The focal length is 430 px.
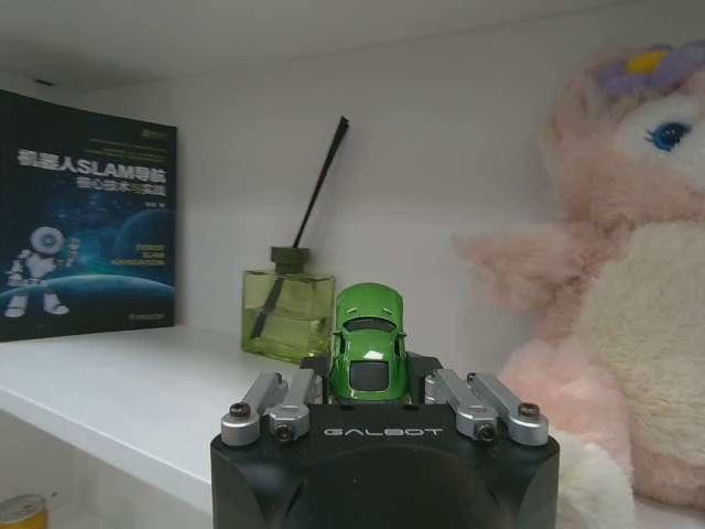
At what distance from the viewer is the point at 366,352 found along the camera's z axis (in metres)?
0.213

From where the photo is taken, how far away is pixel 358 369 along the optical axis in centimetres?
20.7

